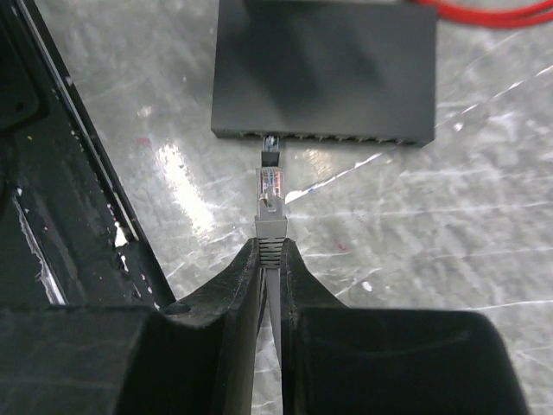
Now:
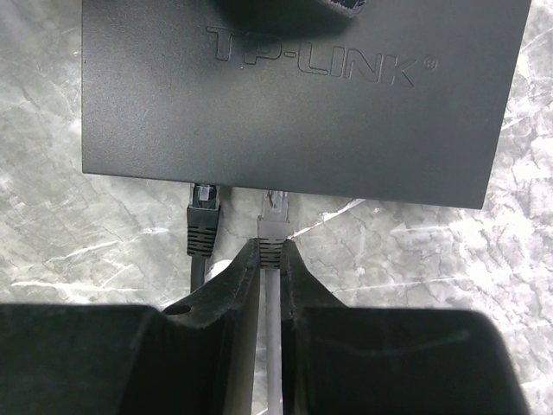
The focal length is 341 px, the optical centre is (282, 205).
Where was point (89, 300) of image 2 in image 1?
[212, 214]
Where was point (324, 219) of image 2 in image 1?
[355, 166]
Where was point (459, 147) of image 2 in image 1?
[428, 108]
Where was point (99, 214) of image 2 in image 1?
[224, 161]
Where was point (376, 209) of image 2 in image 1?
[388, 160]
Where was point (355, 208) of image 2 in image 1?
[374, 160]
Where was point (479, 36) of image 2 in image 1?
[430, 52]
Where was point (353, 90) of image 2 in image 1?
[364, 80]
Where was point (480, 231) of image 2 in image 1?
[463, 176]
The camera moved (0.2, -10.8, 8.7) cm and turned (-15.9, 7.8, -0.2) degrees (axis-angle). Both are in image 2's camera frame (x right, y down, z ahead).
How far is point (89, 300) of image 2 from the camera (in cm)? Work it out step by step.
In image 1: (212, 214)
Lens distortion: small
Without the rotation = (212, 214) rotated by (15.9, -7.8, 0.2) degrees = (159, 115)
Shift in y = 115 − 300 = -185 px
Pixels from centre = 115 − 205 = -90 px
Depth = (focal length × move down − pixels from centre × move ahead) ÷ shift = (341 × (-10.8) − (-90) × 8.7) ÷ (-185) = (-3682.8 − (-783)) ÷ (-185) = -2899.8 ÷ (-185) = 15.7 cm
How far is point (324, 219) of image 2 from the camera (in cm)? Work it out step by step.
In image 1: (355, 166)
Lens distortion: small
Without the rotation = (355, 166) rotated by (15.9, -7.8, 0.2) degrees = (311, 66)
Shift in y = 66 − 219 = -153 px
Pixels from centre = 66 − 205 = -139 px
Depth = (focal length × move down − pixels from centre × move ahead) ÷ shift = (341 × (-10.8) − (-139) × 8.7) ÷ (-153) = (-3682.8 − (-1209.3)) ÷ (-153) = -2473.5 ÷ (-153) = 16.2 cm
